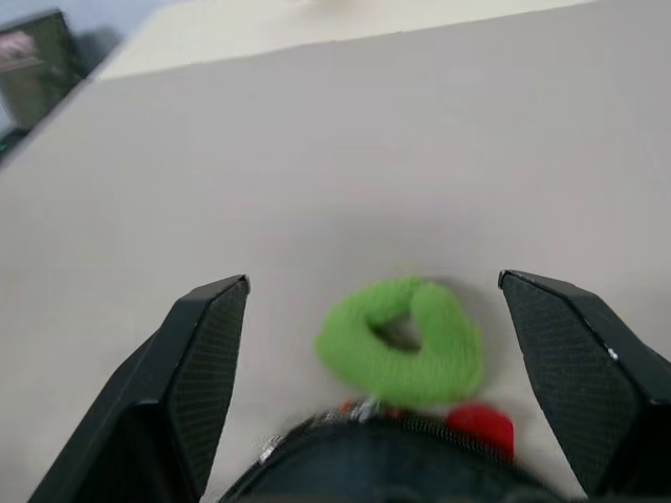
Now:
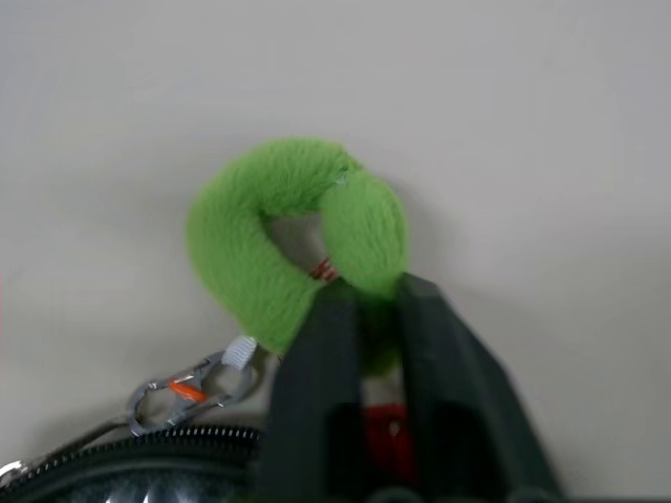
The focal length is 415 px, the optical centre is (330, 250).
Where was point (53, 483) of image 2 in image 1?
on the gripper
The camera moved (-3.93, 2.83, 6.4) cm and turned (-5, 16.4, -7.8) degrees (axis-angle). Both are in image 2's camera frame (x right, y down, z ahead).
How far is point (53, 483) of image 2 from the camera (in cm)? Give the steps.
Same point in image 1: it moves with the camera, so can't triangulate
Estimated depth ≈ 9.1 cm
